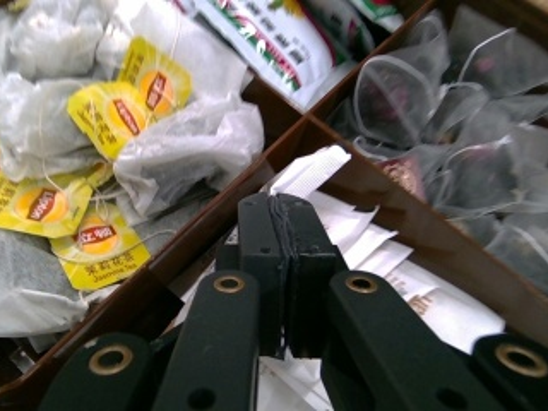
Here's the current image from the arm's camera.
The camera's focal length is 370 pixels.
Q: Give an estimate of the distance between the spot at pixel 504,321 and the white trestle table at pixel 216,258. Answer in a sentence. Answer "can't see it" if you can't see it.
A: can't see it
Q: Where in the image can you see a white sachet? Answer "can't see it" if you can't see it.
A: 314,168
